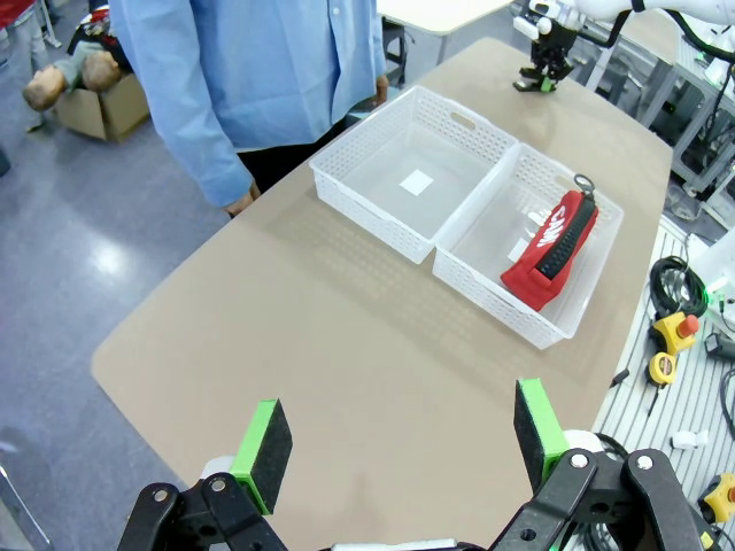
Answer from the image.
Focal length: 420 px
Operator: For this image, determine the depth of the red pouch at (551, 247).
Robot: 517 millimetres
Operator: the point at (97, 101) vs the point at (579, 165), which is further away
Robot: the point at (97, 101)
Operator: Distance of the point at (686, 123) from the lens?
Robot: 1844 millimetres
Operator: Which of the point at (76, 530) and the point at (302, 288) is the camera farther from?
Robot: the point at (76, 530)
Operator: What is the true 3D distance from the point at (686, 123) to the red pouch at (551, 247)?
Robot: 2295 millimetres
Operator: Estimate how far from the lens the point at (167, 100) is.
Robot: 489 millimetres
